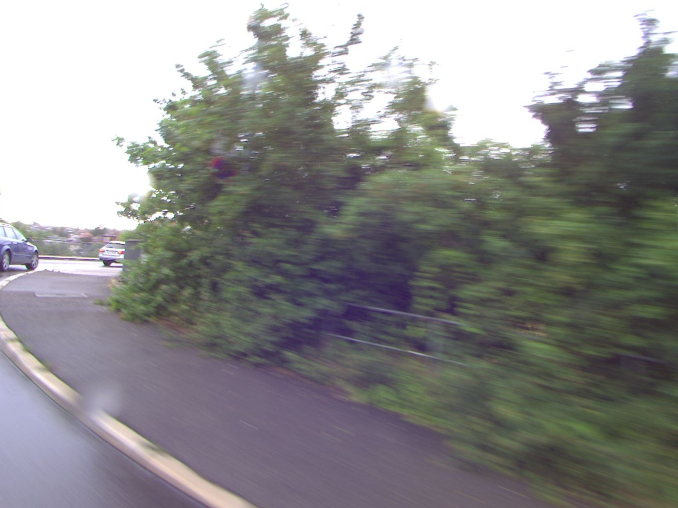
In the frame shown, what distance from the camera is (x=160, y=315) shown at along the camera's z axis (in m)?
7.33

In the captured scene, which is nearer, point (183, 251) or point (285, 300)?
point (285, 300)

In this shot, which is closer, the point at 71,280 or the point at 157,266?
the point at 157,266

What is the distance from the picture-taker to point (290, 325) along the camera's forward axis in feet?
18.1

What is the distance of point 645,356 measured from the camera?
13.8 ft

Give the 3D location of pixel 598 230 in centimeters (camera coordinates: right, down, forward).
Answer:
(252, -22, 410)

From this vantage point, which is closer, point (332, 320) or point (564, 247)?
point (564, 247)

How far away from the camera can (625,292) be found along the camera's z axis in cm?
420

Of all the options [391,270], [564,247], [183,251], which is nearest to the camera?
[564,247]

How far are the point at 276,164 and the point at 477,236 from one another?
2689 millimetres

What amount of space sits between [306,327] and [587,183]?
3.63 metres

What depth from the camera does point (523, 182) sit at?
4972 millimetres

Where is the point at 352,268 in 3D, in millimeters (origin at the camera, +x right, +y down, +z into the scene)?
(193, 200, 5949)

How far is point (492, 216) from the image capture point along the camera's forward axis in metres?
5.43

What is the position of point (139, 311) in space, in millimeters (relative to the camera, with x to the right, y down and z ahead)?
(-3235, 900, 6713)

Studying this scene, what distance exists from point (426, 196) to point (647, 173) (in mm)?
2105

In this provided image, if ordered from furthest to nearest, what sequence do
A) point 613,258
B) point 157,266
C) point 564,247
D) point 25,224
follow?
point 25,224, point 157,266, point 613,258, point 564,247

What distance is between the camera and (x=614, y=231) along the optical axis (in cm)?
421

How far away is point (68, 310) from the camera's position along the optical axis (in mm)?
6861

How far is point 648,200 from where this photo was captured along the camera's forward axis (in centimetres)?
415

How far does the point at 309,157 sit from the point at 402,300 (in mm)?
2522

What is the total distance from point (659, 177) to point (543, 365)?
6.70 feet

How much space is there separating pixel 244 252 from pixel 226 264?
0.37m
